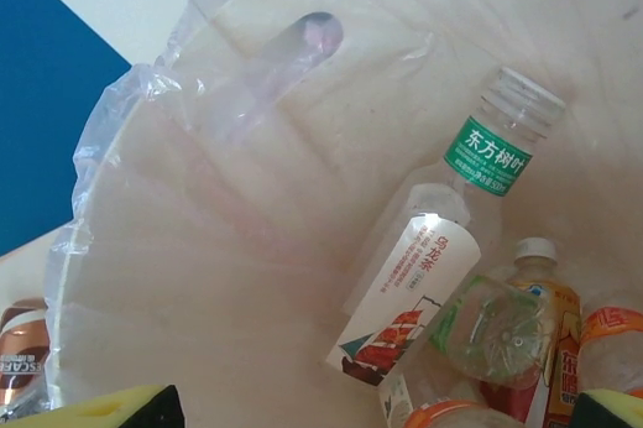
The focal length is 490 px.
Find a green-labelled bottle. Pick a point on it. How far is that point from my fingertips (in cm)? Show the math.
Where the fingertips would meet: pixel (375, 410), depth ≈ 9.4 cm
Green-labelled bottle: pixel (489, 150), depth ≈ 24.8 cm
Forward = object depth − fingertip depth = 24.8 − 9.4 = 15.4 cm
Right of the fingertips ≈ 6.0 cm
Down from the fingertips ≈ -7.7 cm
Straight-line distance = √(forward² + right² + down²) = √(15.4² + 6.0² + (-7.7)²) = 18.2 cm
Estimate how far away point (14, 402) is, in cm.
53.2
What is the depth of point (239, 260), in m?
0.26
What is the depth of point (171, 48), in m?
0.21
